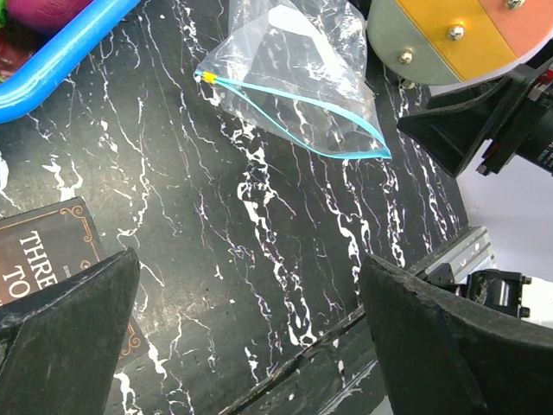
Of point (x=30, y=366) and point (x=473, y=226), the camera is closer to point (x=30, y=366).
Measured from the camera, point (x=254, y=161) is 17.7 inches away.
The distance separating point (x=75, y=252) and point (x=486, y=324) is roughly 12.0 inches.
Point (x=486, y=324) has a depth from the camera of 3.1 inches.
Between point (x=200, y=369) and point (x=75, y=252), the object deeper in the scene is point (x=200, y=369).
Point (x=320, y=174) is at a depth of 20.5 inches.
